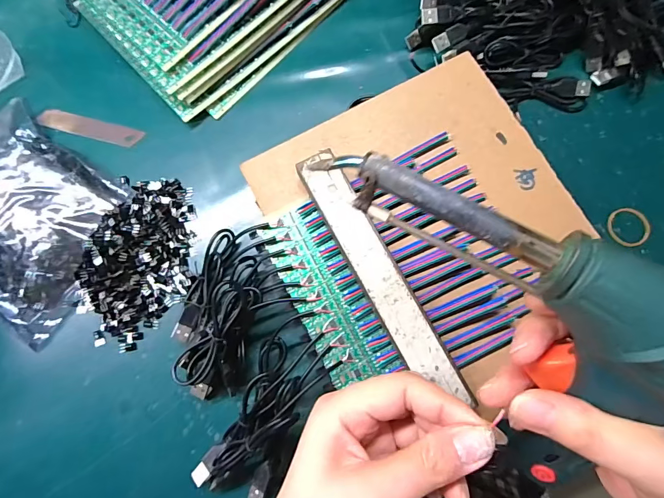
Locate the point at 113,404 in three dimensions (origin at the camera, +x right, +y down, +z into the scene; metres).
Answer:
(-0.168, 0.119, 0.299)

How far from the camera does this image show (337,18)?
1.214ft

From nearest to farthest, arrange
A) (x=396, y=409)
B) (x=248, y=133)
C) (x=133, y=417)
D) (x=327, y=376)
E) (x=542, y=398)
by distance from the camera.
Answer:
(x=542, y=398) → (x=396, y=409) → (x=327, y=376) → (x=133, y=417) → (x=248, y=133)

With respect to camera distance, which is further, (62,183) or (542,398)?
(62,183)

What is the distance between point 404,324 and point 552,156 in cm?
21.5

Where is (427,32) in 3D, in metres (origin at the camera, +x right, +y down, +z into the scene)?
(0.084, -0.191, 0.345)

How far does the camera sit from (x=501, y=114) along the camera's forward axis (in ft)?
1.00

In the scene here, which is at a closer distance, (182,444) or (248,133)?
(182,444)

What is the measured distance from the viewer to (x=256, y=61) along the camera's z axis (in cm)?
35.2

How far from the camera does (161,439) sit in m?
0.29

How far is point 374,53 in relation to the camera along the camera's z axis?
1.169 feet

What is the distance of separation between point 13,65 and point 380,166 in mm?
396

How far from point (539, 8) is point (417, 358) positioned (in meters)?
0.31

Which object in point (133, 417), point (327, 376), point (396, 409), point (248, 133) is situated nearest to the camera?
point (396, 409)

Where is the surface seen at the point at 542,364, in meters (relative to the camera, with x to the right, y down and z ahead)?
(0.096, 0.053, 0.178)

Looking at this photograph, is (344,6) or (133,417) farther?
(344,6)

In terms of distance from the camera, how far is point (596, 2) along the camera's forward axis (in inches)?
12.46

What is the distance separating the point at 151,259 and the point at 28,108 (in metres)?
0.18

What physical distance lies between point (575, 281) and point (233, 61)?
1.049 ft

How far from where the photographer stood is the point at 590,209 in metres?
0.33

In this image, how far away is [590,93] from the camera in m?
0.34

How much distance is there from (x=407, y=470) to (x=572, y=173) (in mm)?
293

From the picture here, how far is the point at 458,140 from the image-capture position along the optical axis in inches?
11.82
